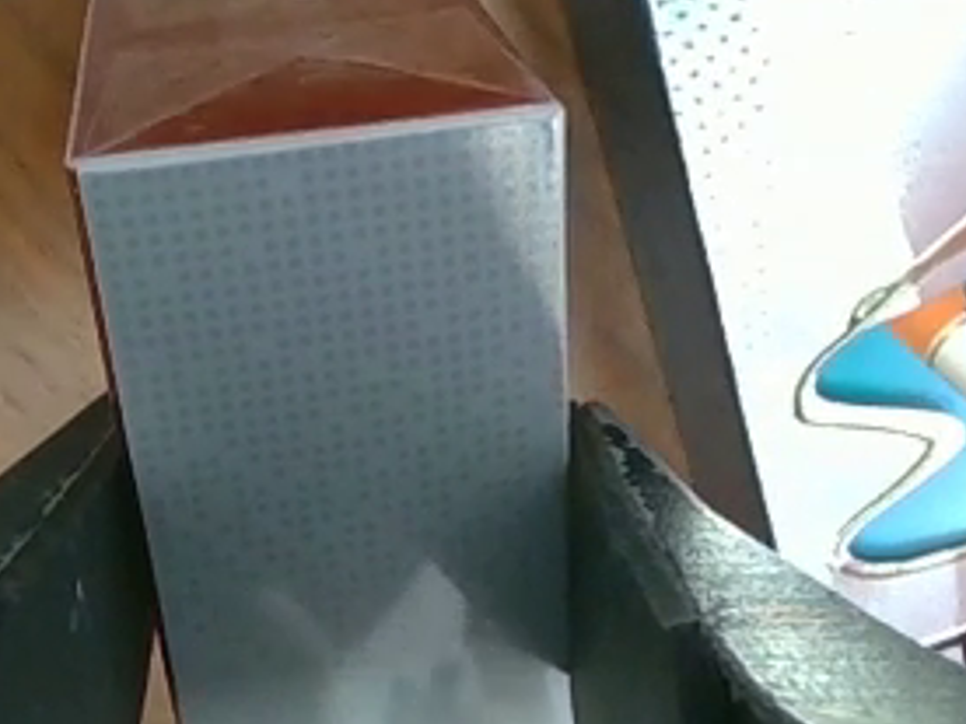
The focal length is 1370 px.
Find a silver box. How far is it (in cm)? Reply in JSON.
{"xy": [320, 148], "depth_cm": 11.0}
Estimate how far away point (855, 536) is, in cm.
17.3
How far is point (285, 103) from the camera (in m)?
0.116
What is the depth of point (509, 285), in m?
0.118
